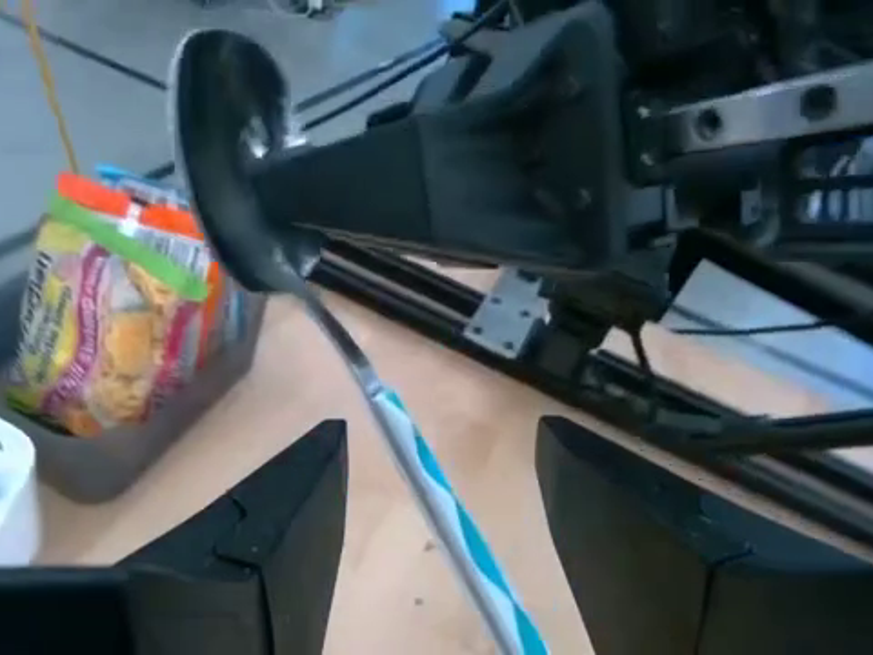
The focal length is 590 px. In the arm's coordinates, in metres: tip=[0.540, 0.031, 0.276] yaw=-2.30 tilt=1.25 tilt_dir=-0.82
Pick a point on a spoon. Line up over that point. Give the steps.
Spoon: at (233, 164)
Where the gripper would land: below the picture
Gap right in the picture ≈ -0.050 m
Gap up in the picture ≈ 0.059 m
Picture right, in the arm's axes = (cos(yaw), sin(yaw)) = (cos(-2.30), sin(-2.30)) = (-0.666, -0.746)
Picture up, in the arm's axes = (-sin(yaw), cos(yaw)) = (0.746, -0.666)
Move = gap right * picture right + gap up * picture up = -0.050 * (-0.666, -0.746) + 0.059 * (0.746, -0.666) = (0.077, -0.002) m
New position = tip + move = (0.540, 0.031) + (0.077, -0.002) = (0.617, 0.029) m
Distance to move = sqrt(0.077^2 + (-0.002)^2) = 0.077 m
Lined up before moving (within 0.02 m)? 0.077 >= 0.02, so no
